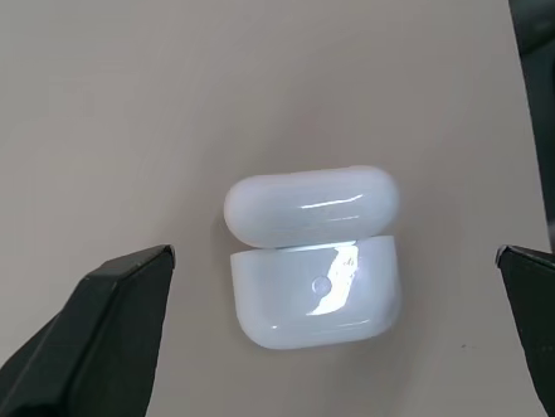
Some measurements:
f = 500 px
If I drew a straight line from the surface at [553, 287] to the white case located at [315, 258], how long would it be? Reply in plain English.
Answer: The direct distance between the surface at [553, 287] and the white case located at [315, 258] works out to 6.4 centimeters.
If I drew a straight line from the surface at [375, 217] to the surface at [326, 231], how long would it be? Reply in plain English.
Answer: The direct distance between the surface at [375, 217] and the surface at [326, 231] works out to 1.4 centimeters.
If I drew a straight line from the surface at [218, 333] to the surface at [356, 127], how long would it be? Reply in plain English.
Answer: The direct distance between the surface at [218, 333] and the surface at [356, 127] works out to 7.0 centimeters.
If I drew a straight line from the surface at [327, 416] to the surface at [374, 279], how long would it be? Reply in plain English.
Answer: The direct distance between the surface at [327, 416] and the surface at [374, 279] works out to 3.7 centimeters.
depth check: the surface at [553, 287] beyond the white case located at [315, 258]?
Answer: No
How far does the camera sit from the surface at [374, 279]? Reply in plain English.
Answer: Along the camera's viewing axis, the surface at [374, 279] is 13.0 centimeters out.
